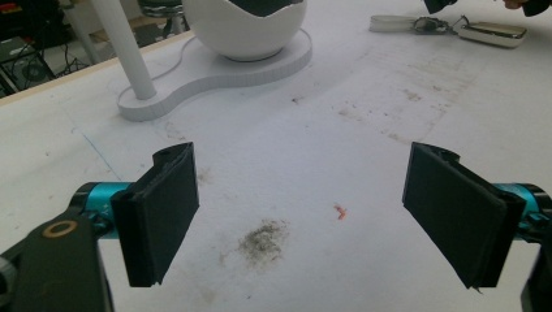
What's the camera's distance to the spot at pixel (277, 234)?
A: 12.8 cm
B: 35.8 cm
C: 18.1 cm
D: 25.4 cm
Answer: C
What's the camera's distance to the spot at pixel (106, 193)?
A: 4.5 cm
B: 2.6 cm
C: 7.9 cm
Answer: C
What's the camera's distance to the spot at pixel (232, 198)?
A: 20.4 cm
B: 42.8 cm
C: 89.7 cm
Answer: A
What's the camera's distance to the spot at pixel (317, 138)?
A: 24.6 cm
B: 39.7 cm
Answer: A
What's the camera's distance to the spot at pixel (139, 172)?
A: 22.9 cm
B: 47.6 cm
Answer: A
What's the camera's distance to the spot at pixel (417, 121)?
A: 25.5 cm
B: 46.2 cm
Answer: A
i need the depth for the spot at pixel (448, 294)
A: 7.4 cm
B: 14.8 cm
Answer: B
